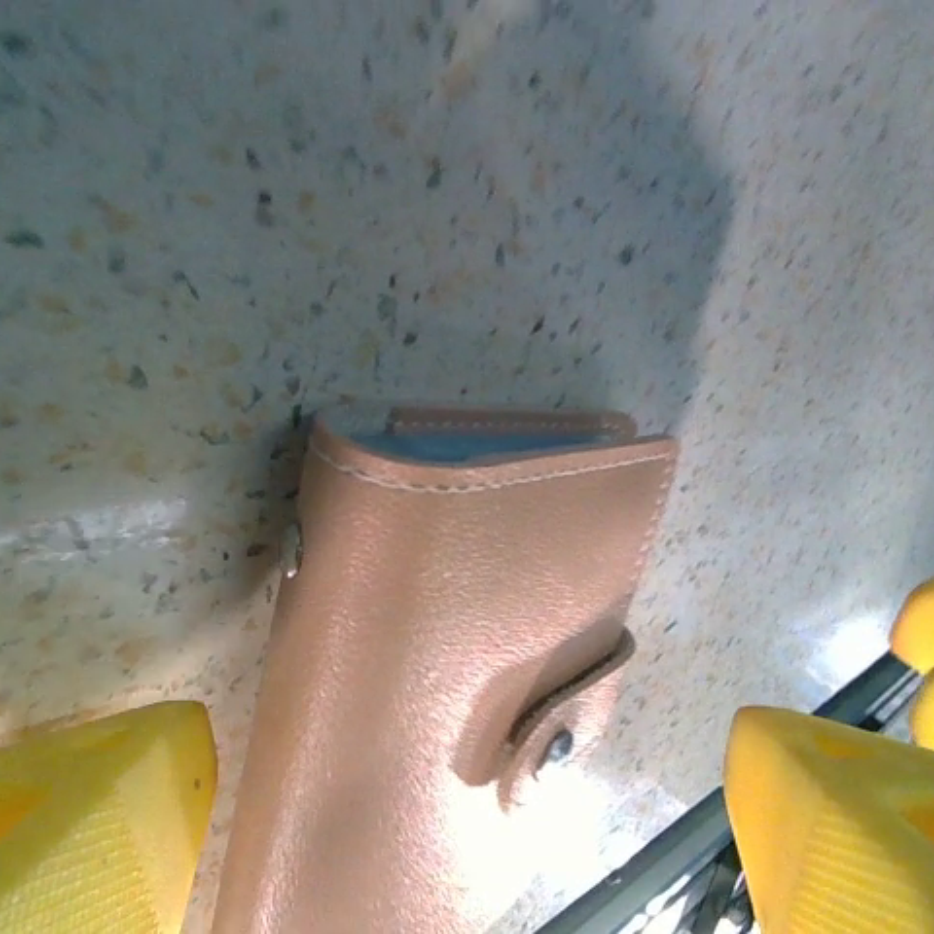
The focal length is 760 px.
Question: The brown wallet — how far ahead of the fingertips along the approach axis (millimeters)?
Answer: Ignoring sideways offset, the brown wallet is ahead of the fingertips along the tool axis by 10 millimeters.

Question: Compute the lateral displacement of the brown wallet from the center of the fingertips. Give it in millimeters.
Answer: The lateral move that lines the hand up with the brown wallet is 2 millimeters to the left.

